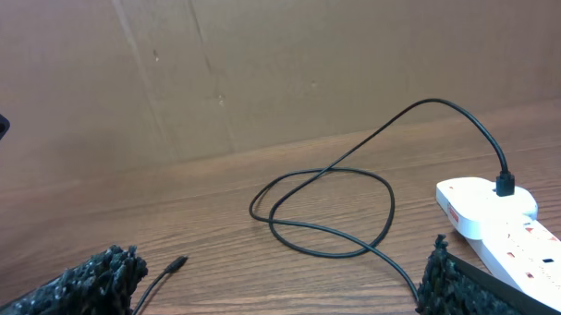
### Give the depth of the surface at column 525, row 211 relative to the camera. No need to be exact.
Maybe 27 cm.

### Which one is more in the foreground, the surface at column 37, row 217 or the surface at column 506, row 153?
The surface at column 506, row 153 is closer.

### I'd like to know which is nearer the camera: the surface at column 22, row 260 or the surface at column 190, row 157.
The surface at column 22, row 260 is closest.

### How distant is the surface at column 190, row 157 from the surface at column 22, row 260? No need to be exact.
Around 33 cm.

